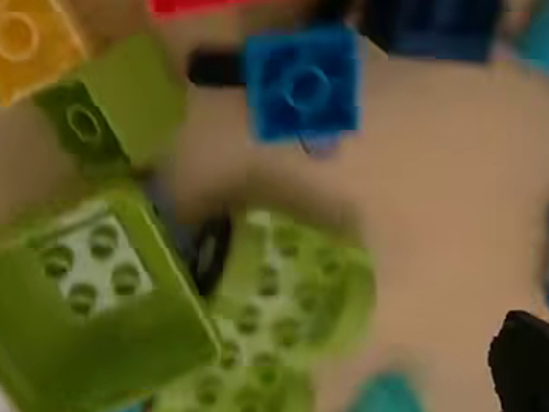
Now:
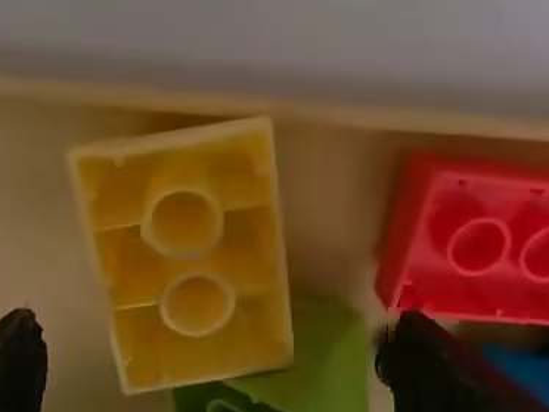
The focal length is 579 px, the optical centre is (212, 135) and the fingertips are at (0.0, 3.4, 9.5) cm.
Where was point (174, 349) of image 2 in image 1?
[18, 73]
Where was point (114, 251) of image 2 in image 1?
out of view
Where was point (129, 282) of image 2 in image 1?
out of view
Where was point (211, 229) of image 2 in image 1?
out of view
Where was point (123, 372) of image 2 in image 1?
out of view
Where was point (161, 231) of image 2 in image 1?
out of view
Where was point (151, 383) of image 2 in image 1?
[9, 98]
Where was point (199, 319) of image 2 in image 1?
[22, 48]
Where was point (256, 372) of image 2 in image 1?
[70, 71]
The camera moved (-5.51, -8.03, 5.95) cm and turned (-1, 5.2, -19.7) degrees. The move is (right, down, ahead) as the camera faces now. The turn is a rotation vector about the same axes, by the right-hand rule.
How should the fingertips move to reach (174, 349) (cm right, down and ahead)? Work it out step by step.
Same point in image 1: (18, 73)
Lens distortion: small
Corrected for the turn = (18, 73) rotated by (1, -5.2, 19.7) degrees = (-6, -13)
Parallax in y = -13 − 349 = -362 px
Pixels from centre = -13 − 135 = -148 px
Depth = (focal length × move down − pixels from centre × move ahead) ÷ parallax = (579 × (-8.03) − (-148) × 5.95) ÷ (-362) = (-4649.37 − (-880.6)) ÷ (-362) = -3768.77 ÷ (-362) = 10.4 cm
Right of the camera = (x − centre x) × depth ÷ focal length = (174 − 212) × 10.4 ÷ 579 = -0.7 cm
Down from the camera = (y − centre y) × depth ÷ focal length = (349 − 135) × 10.4 ÷ 579 = 3.8 cm
From the fingertips = (right, down, depth) − fingertips = (-0.7, 3.8, 10.4) − (0.0, 3.4, 9.5) = (-0.7, 0.4, 0.9) cm
Would the fingertips close on that exact spot? maybe
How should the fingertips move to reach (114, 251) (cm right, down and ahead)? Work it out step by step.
Same point in image 1: out of view, so can't triangulate
Depth ≈ 9.7 cm
Right of the camera = (x − centre x) × depth ÷ focal length = (114 − 212) × 9.7 ÷ 579 = -1.6 cm
Down from the camera = (y − centre y) × depth ÷ focal length = (251 − 135) × 9.7 ÷ 579 = 1.9 cm
From the fingertips = (right, down, depth) − fingertips = (-1.6, 1.9, 9.7) − (0.0, 3.4, 9.5) = (-1.6, -1.5, 0.2) cm
Would the fingertips close on that exact spot? maybe
